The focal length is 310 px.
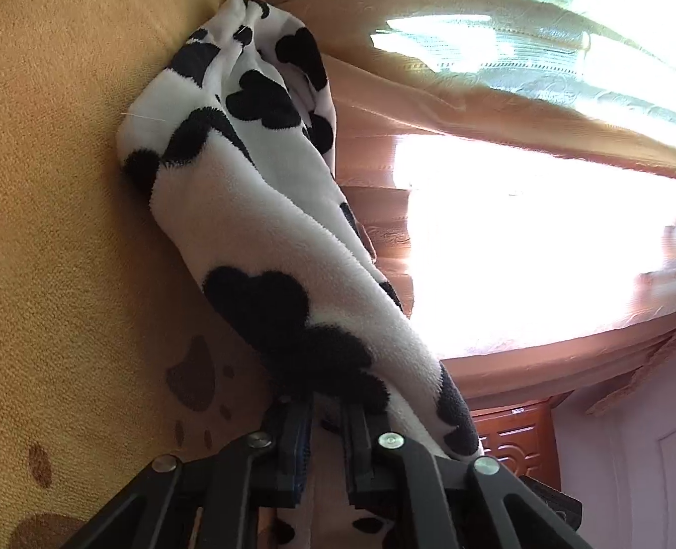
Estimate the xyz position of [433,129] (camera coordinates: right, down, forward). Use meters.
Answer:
(0.137, -0.210, 0.395)

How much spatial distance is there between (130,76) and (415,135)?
0.483m

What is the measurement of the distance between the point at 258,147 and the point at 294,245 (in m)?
0.136

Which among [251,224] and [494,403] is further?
[494,403]

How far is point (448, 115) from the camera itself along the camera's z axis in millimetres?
386

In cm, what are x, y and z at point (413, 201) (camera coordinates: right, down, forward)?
(15.8, -15.3, 62.3)

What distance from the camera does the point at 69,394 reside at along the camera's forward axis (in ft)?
0.220

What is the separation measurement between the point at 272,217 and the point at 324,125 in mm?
271

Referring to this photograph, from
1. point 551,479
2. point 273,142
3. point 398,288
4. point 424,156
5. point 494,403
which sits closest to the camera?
point 273,142

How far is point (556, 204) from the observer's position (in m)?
0.565

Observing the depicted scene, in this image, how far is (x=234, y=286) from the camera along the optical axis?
0.317 feet

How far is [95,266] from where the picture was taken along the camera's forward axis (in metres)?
0.090

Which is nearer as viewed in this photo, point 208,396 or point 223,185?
point 223,185

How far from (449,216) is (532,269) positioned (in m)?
0.301

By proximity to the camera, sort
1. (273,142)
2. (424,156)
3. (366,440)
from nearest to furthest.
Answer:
(366,440) → (273,142) → (424,156)

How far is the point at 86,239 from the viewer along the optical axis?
8.7cm

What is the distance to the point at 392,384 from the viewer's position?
92 mm

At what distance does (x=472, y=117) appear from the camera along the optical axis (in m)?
0.396

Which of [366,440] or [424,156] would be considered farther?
[424,156]

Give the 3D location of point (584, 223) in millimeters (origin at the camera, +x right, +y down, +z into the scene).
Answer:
(611, -141, 582)

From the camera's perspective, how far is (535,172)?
1.595 feet

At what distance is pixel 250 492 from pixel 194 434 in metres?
0.088

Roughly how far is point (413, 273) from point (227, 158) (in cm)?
72.0
